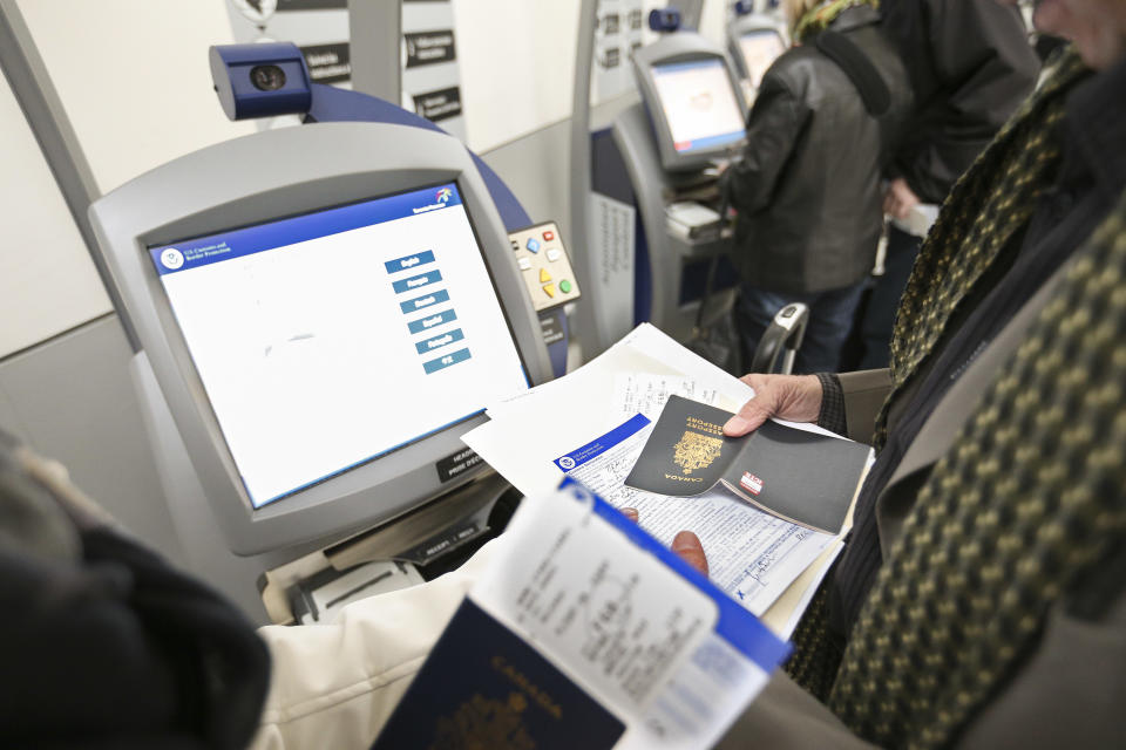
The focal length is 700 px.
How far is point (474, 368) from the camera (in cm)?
70.8
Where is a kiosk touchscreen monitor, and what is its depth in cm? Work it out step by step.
Position in the image: (323, 320)
Edges: (238, 141), (407, 510)
Apparent size = √((407 − 238)² + (510 − 141)²) = 406 px
Actual size ≈ 36.2 cm
Distance from the camera = focal length × actual size / apparent size = 700 × 36.2 / 406 = 62.4 cm
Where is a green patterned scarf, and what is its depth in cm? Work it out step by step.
Position in the image: (977, 226)
Edges: (875, 444), (1076, 54)
Apparent size = √((1076 − 875)² + (444 − 54)²) = 439 px
Actual size ≈ 33.5 cm
Distance from the camera = focal length × actual size / apparent size = 700 × 33.5 / 439 = 53.4 cm
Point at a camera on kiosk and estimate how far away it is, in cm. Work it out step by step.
Position in the image: (260, 80)
Edges: (211, 72), (311, 89)
Apparent size = √((311 − 211)² + (89 − 72)²) = 101 px
Actual size ≈ 9.5 cm
Distance from the camera = focal length × actual size / apparent size = 700 × 9.5 / 101 = 65.8 cm
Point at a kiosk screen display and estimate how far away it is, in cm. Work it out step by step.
Position in the image: (339, 334)
Edges: (195, 362), (497, 302)
Apparent size = √((497 − 195)² + (362 − 302)²) = 308 px
Actual size ≈ 27.9 cm
Distance from the camera = focal length × actual size / apparent size = 700 × 27.9 / 308 = 63.4 cm
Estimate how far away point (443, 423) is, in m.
0.691
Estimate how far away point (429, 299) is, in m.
0.678
